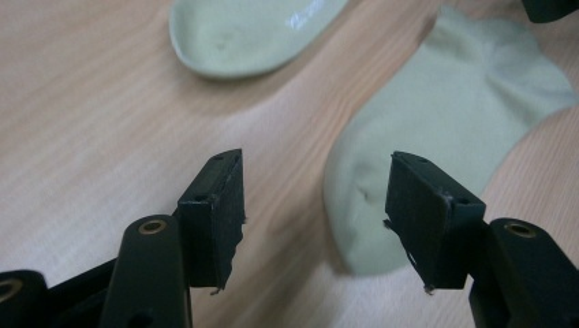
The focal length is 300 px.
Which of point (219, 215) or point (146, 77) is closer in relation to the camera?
point (219, 215)

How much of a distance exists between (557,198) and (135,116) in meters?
0.223

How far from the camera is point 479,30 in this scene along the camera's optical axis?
0.181m

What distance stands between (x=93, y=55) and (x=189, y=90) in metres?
0.054

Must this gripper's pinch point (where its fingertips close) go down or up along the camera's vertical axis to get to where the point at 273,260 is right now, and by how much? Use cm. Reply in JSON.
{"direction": "down", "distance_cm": 3.4}

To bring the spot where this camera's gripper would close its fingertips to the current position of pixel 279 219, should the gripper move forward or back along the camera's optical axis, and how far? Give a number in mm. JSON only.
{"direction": "forward", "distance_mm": 21}

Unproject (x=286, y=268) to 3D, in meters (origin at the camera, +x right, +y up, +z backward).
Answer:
(-0.002, -0.045, -0.127)

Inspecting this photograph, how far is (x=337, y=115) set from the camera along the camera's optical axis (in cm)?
15.9

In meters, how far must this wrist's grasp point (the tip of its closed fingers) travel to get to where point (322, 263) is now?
0.040

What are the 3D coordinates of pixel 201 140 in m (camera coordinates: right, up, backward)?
(-0.043, 0.012, -0.144)

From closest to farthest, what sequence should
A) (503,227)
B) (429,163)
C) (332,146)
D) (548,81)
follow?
(503,227), (429,163), (332,146), (548,81)

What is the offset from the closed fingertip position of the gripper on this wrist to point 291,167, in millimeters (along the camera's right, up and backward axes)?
(-9, 6, -31)

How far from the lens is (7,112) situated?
13.7 centimetres

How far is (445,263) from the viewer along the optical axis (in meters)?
0.074

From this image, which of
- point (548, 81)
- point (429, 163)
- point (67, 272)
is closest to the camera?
point (429, 163)

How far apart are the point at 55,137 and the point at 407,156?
0.498ft

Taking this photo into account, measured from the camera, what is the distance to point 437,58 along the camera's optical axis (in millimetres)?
179

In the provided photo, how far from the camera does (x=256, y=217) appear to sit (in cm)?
13.3

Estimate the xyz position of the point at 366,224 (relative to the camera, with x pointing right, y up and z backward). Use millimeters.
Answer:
(35, -27, -135)

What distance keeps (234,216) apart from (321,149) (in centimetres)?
7.2

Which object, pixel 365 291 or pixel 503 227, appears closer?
pixel 503 227

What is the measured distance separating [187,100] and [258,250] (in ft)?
0.272

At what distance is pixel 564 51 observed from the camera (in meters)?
0.201

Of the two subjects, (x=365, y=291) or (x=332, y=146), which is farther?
(x=332, y=146)

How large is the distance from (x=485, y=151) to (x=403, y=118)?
1.88 inches

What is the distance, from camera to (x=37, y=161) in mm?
130

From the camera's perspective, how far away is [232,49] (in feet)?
0.543
